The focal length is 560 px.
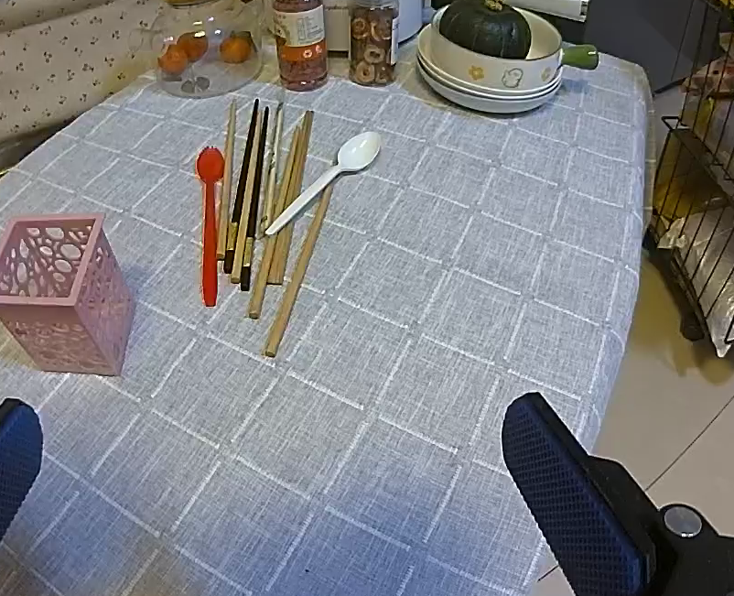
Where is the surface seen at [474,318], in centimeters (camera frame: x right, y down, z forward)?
(8.2, 1.6, 42.4)

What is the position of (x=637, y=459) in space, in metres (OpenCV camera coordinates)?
(0.338, 0.200, 0.619)

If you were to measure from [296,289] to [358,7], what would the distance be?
33.6cm

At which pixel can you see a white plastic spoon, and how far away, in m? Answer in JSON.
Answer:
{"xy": [329, 178], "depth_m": 0.495}

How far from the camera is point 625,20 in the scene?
2.753ft

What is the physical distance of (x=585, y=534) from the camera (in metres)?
0.084

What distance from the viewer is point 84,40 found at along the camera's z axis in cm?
70.2

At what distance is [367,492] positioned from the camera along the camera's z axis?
1.114 ft

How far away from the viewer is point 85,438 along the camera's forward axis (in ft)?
1.139

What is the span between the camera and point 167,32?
21.53 inches

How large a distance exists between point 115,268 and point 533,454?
338 mm

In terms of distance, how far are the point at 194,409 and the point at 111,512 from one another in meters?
0.092

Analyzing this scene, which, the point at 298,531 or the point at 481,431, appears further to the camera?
the point at 481,431

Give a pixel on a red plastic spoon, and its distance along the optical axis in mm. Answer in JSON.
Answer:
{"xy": [208, 220], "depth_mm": 474}

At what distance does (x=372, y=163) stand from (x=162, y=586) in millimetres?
407

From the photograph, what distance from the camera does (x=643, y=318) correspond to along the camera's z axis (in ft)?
2.434

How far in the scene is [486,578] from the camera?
30.6cm

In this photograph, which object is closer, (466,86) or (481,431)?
(481,431)

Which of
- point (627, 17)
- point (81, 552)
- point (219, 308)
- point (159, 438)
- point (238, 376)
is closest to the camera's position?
point (81, 552)
